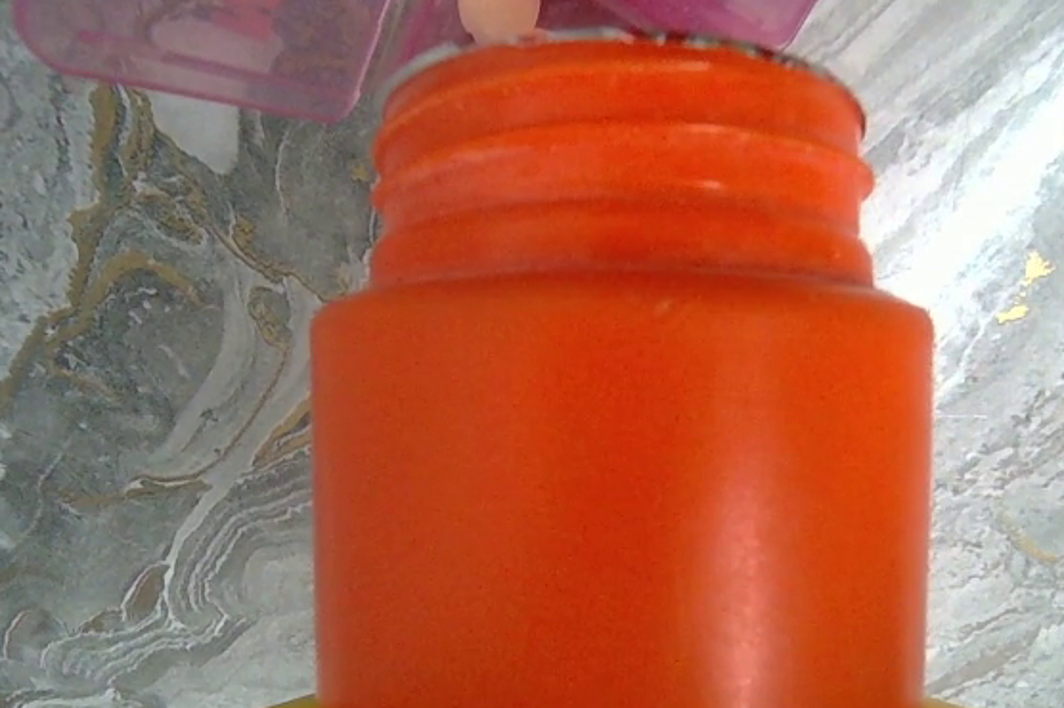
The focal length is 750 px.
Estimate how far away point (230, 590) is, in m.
0.144
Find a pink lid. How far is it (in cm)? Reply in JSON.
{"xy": [293, 46], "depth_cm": 10.3}
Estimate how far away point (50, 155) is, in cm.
10.8
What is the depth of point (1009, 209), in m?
0.114
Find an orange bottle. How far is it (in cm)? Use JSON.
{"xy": [620, 414], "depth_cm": 5.0}
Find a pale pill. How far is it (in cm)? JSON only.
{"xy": [496, 8], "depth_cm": 9.9}
